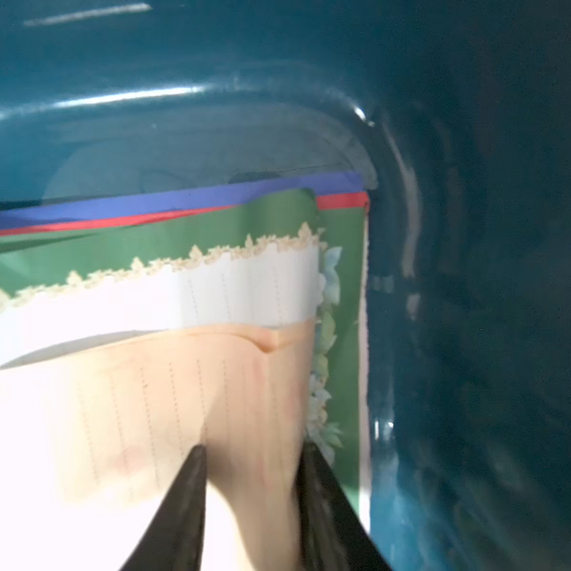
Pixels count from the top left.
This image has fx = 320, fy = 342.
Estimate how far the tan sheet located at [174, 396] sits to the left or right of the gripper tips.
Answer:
2.2 centimeters to the left
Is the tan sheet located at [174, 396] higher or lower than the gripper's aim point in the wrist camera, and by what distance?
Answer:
2.6 centimeters up
